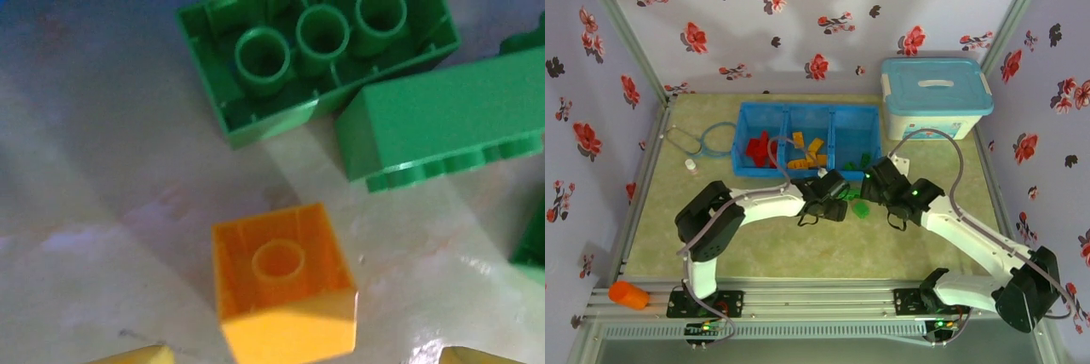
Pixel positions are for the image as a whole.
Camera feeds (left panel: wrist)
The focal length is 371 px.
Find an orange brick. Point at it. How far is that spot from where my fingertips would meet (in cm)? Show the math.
Where the fingertips would meet: at (305, 341), depth: about 9.5 cm
Orange brick: at (283, 288), depth: about 8.8 cm
Forward = object depth - fingertip depth = 8.8 - 9.5 = -0.7 cm
Right of the fingertips: about -0.5 cm
Down from the fingertips: about -1.5 cm
Straight-line distance = sqrt(forward^2 + right^2 + down^2) = sqrt((-0.7)^2 + (-0.5)^2 + (-1.5)^2) = 1.7 cm
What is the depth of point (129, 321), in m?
0.11
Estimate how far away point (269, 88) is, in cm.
9.2
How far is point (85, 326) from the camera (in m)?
0.10
